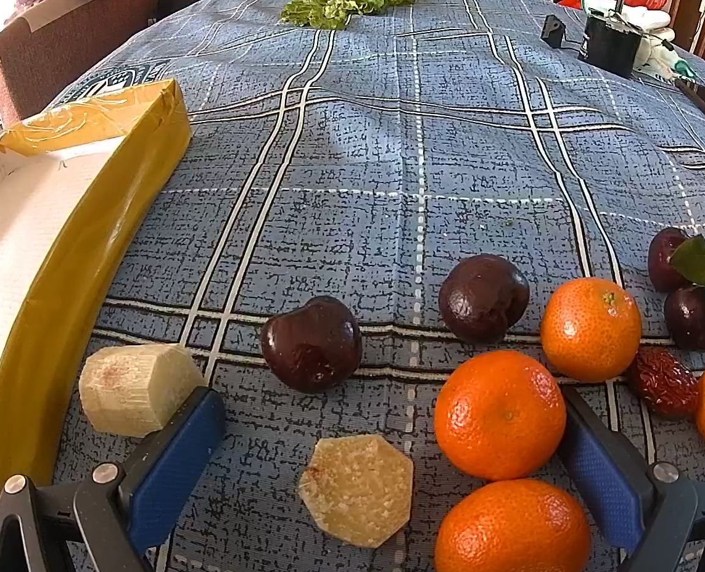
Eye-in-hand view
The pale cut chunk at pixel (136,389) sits 8.7 cm from the camera.
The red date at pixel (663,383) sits 8.8 cm from the camera.
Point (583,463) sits 7.4 cm from the camera.
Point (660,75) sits 25.1 cm from the camera.
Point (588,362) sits 9.3 cm from the camera.
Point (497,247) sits 14.1 cm from the camera.
